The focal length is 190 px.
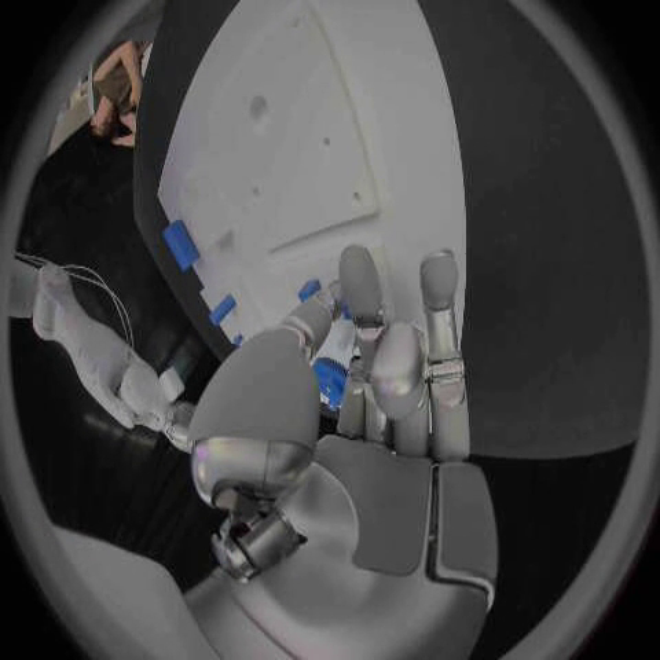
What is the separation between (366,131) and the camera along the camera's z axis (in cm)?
7.9

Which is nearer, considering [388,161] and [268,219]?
[388,161]

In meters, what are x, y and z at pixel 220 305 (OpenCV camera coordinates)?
(-0.147, -0.028, 0.217)

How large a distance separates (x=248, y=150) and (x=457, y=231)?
153mm

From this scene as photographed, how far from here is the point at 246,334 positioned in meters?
0.287

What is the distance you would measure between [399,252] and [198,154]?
0.683 feet

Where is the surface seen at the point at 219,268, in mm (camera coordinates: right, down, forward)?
(-163, -73, 231)

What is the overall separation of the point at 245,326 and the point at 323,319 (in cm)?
21.7

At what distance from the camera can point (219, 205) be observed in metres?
0.152

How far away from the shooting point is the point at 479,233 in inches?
3.34

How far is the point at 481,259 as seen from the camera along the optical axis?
92 millimetres

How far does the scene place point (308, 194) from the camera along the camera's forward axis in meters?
0.109

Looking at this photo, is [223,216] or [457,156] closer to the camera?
[457,156]

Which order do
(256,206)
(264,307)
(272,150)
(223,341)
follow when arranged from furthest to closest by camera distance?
1. (223,341)
2. (264,307)
3. (256,206)
4. (272,150)

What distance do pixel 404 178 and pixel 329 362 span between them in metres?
0.174

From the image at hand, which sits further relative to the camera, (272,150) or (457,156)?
(272,150)

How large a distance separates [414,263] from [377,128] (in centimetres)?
7.1

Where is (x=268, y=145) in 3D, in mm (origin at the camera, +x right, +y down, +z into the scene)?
(-44, -103, 97)

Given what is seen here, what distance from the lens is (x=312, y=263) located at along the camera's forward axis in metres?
0.141

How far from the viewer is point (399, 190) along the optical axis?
0.300 ft

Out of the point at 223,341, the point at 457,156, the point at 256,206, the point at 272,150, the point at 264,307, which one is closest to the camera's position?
the point at 457,156

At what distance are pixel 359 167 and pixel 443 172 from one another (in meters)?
0.047

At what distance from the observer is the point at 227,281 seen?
0.217 m
